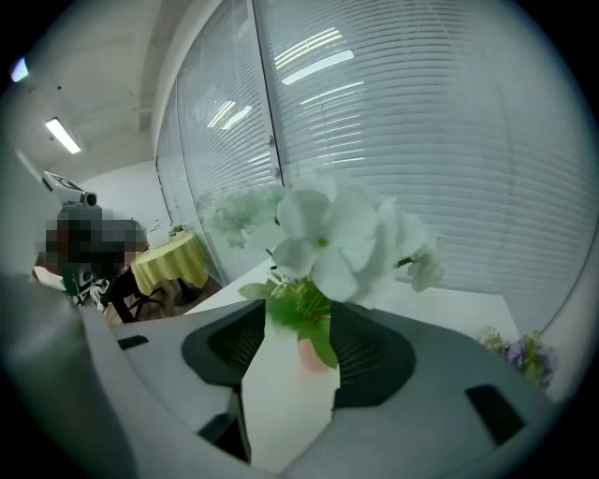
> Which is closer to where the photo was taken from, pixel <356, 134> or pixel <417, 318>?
Pixel <417, 318>
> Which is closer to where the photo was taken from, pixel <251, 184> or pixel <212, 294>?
Pixel <251, 184>
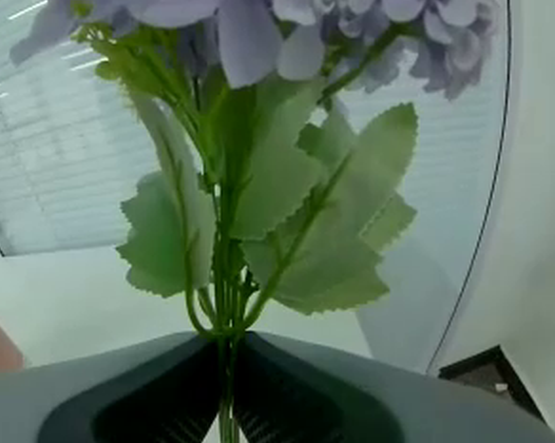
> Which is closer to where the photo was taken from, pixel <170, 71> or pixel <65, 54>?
Pixel <170, 71>
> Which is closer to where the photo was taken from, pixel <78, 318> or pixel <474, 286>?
Pixel <78, 318>
